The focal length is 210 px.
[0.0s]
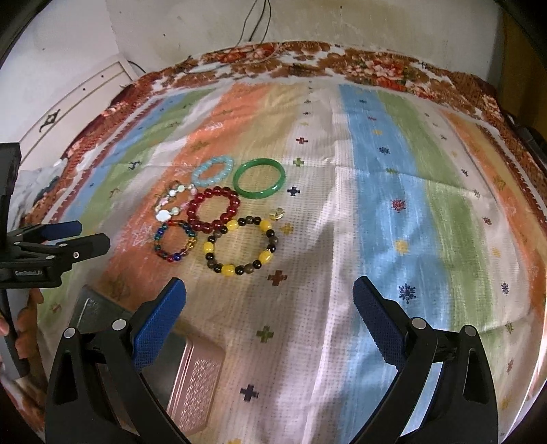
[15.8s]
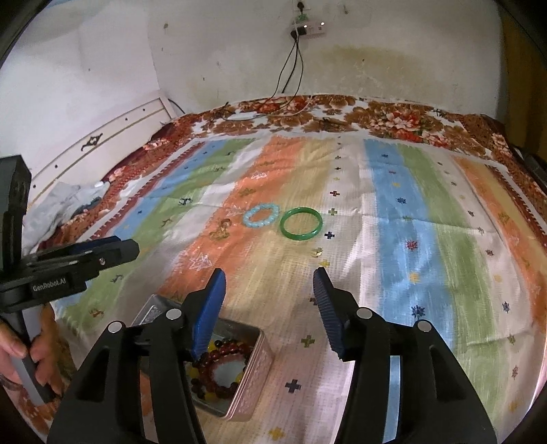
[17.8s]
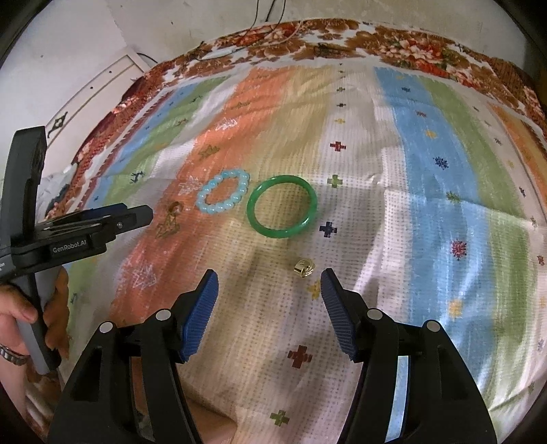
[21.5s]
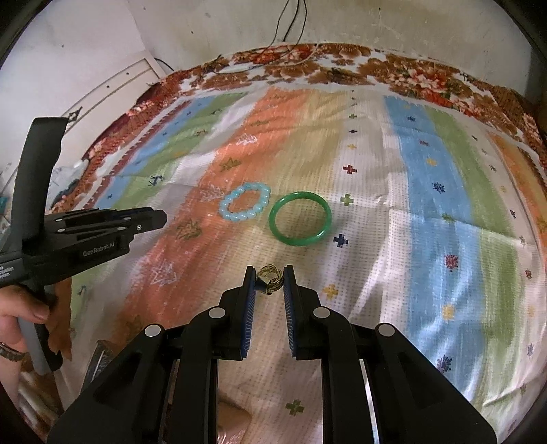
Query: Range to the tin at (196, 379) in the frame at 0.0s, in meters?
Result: 0.109 m
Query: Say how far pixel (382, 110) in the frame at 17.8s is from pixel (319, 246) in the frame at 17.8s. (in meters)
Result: 0.246 m
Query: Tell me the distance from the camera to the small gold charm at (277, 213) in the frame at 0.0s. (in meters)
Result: 0.246 m
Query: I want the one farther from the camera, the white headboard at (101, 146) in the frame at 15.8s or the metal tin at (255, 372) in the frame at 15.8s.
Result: the white headboard
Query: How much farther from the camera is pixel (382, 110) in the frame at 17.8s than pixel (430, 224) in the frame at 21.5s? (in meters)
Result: 0.057 m
